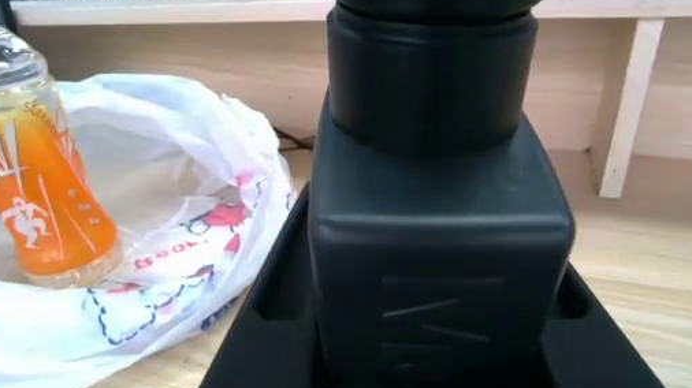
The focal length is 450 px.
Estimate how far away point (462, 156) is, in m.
0.07
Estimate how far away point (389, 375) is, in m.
0.07
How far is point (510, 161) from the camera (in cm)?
6.6
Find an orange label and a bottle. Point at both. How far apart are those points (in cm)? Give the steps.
Orange label: pixel (15, 142), depth ≈ 28.8 cm
Bottle: pixel (0, 108), depth ≈ 27.4 cm
Offset across the image ≈ 1.9 cm
Depth offset = 28.8 - 27.4 = 1.4 cm
Distance = √(offset across the image² + depth offset²) = √(1.9² + 1.4²) = 2.4 cm
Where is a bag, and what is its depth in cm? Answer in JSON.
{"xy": [189, 176], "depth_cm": 46.4}
